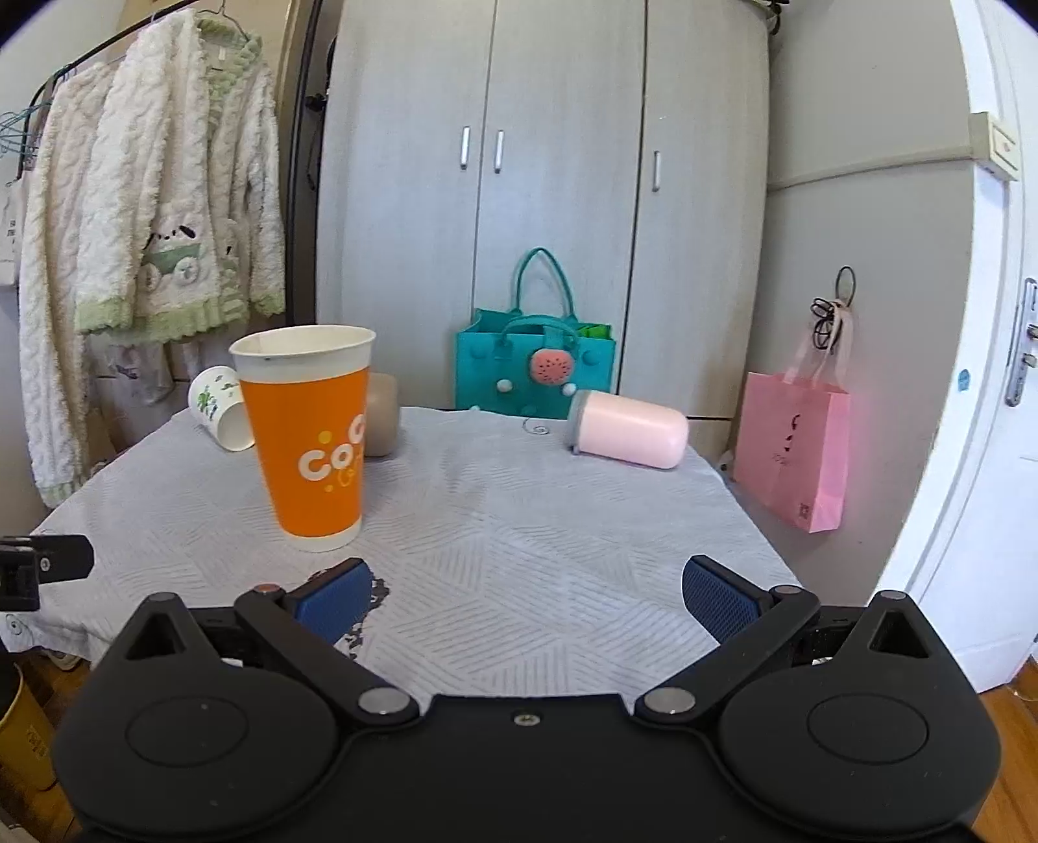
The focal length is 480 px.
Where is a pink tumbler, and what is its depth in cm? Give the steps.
Position in the image: (607, 425)
Endpoints: (568, 419), (687, 440)
Apparent size = sqrt((687 - 568)^2 + (440 - 419)^2) = 121 px
Actual size ≈ 11.5 cm
Distance = focal length * actual size / apparent size = 480 * 11.5 / 121 = 45.6 cm
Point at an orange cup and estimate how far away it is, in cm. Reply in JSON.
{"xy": [304, 376], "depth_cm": 23.7}
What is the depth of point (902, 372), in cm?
60.8
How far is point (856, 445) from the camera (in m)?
0.723
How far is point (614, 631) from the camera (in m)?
0.248
